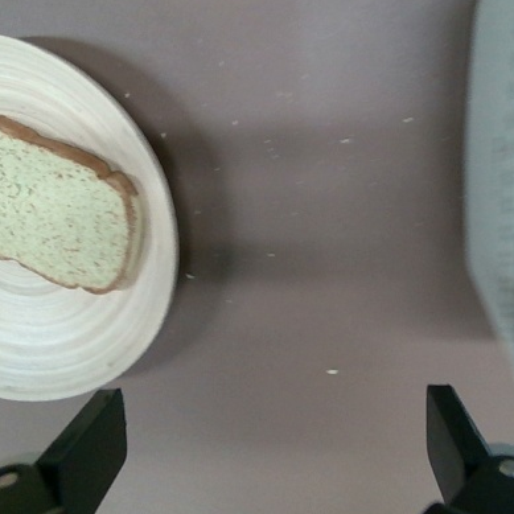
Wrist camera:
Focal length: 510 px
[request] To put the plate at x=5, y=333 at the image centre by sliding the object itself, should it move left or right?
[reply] right
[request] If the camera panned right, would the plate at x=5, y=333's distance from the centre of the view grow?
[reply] yes
